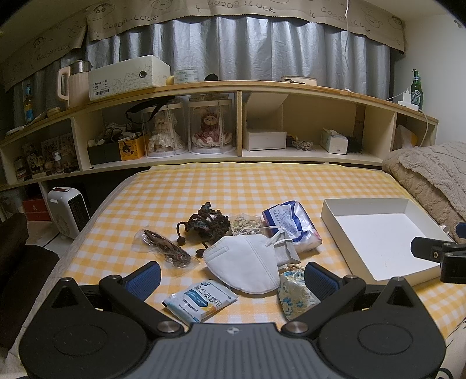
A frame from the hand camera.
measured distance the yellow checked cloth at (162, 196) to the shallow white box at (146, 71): 431 millimeters
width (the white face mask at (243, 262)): 114 millimeters
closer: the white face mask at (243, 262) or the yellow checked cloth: the white face mask
